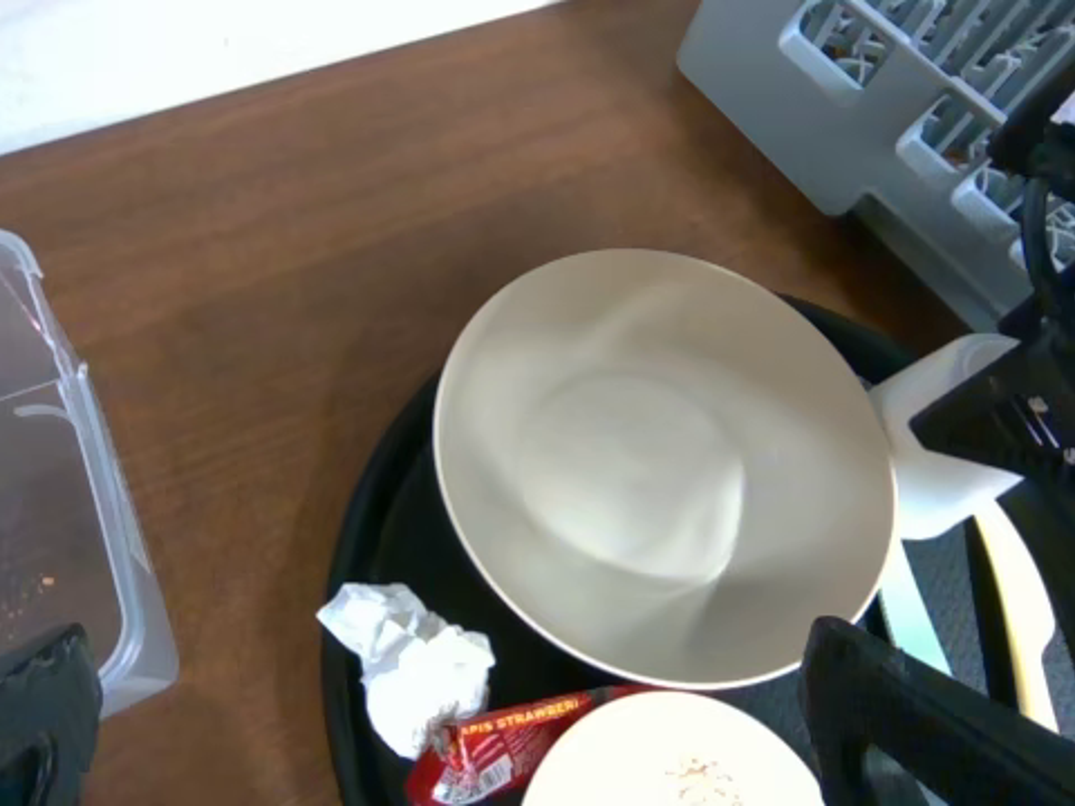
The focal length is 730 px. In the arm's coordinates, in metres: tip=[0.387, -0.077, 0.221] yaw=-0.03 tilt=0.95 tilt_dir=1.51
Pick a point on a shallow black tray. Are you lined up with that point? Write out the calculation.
Shallow black tray: pixel (399, 547)
Going straight down, the gripper lands at: (424, 744)
Offset right in the image ≈ -0.013 m
Offset up in the image ≈ 0.083 m
Image right, in the arm's axes = (cos(yaw), sin(yaw)) = (cos(-0.03), sin(-0.03)) = (1.000, -0.030)
Image up, in the arm's axes = (-sin(yaw), cos(yaw)) = (0.030, 1.000)
Move = offset right * image right + offset up * image up = -0.013 * (1.000, -0.030) + 0.083 * (0.030, 1.000) = (-0.011, 0.083) m
Goal = tip + move = (0.387, -0.077) + (-0.011, 0.083) = (0.376, 0.006) m
Length of the move = sqrt((-0.011)^2 + 0.083^2) = 0.084 m
Lined up (within 0.02 m)? 0.084 >= 0.02, so no
